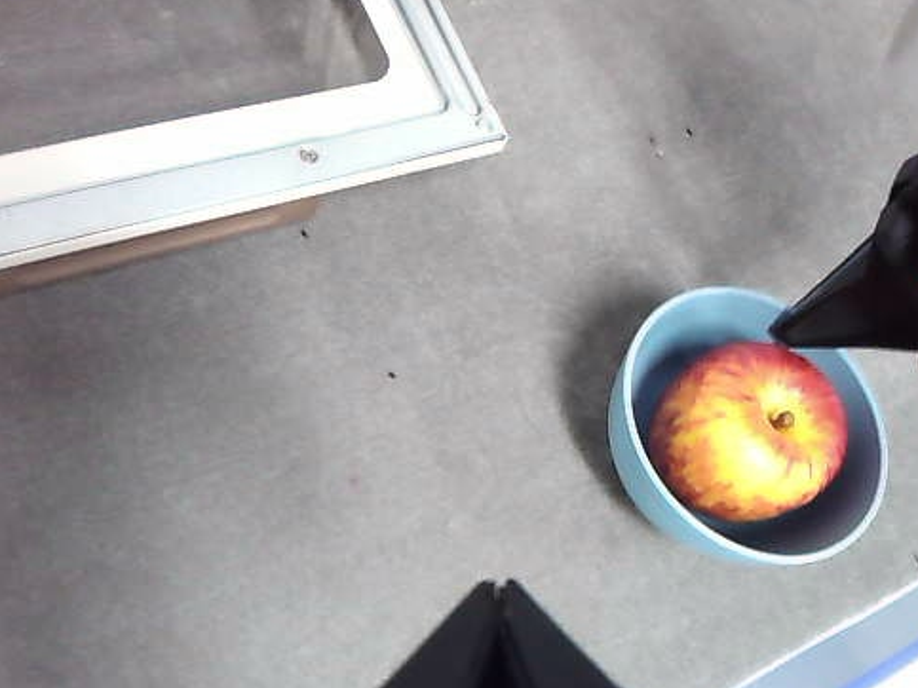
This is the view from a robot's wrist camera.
Report the distance the blue bowl near (704, 318) lies ahead of the fingertips along the gripper's heading.
Approximately 26 cm.
Report the distance the apple near (745, 443) lies ahead of the fingertips along the gripper's heading.
Approximately 21 cm.
left/right distance from the fingertips to the blue bowl near (704, 318)
For the blue bowl near (704, 318): 9 cm to the right.
